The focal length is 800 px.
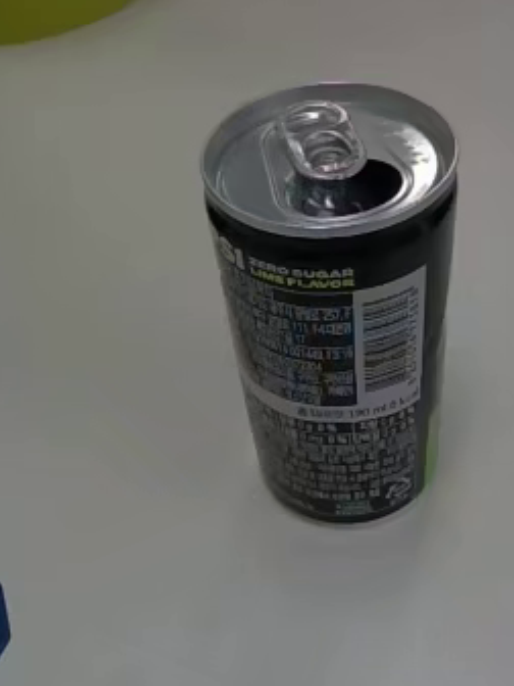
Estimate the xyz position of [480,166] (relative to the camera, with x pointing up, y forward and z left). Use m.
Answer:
(0.073, 0.328, -0.093)

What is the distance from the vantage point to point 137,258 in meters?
0.314

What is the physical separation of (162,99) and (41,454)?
20.8 cm

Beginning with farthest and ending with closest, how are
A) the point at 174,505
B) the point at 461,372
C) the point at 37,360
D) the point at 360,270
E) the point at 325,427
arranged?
the point at 37,360
the point at 461,372
the point at 174,505
the point at 325,427
the point at 360,270

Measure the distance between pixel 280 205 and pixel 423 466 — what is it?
0.094 metres

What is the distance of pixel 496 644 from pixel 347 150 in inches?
4.95

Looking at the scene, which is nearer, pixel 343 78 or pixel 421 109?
pixel 421 109

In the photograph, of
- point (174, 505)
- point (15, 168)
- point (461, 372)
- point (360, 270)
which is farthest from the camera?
point (15, 168)

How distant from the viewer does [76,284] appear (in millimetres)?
307

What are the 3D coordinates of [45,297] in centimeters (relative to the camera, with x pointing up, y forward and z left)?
(1.7, 30.5, 7.8)

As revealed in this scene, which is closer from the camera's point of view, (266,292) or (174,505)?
(266,292)

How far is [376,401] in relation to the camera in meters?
0.182

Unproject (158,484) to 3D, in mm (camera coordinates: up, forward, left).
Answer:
(-42, 241, 29)

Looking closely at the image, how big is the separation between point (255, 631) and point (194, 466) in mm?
57

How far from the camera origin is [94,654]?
20.7 centimetres

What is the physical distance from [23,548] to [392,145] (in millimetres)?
153

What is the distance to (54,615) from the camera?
21.6cm

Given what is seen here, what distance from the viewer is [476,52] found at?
39.3cm

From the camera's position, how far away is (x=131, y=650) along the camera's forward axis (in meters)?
0.207

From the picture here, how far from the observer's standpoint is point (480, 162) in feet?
1.085

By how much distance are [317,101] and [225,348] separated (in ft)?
0.379

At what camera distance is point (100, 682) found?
20.1 cm
